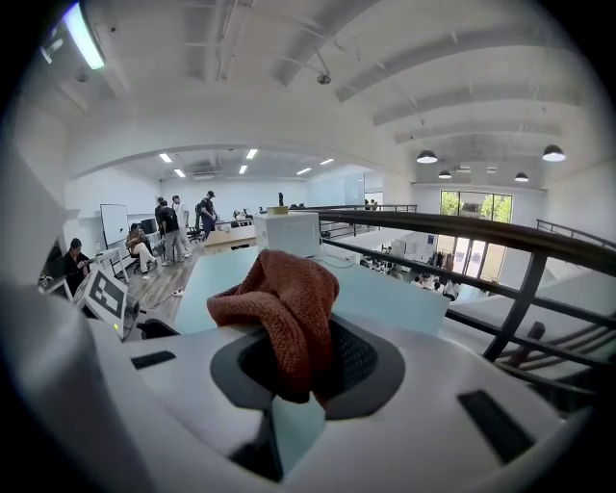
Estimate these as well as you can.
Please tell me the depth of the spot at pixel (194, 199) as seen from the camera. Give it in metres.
4.703 m

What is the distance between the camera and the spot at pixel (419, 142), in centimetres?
364.4 cm

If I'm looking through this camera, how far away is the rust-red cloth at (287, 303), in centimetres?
8.2 cm

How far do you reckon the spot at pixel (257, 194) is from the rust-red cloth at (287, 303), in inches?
248.9 in

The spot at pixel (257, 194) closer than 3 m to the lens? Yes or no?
no

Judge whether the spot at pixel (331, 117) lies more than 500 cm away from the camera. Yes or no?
no

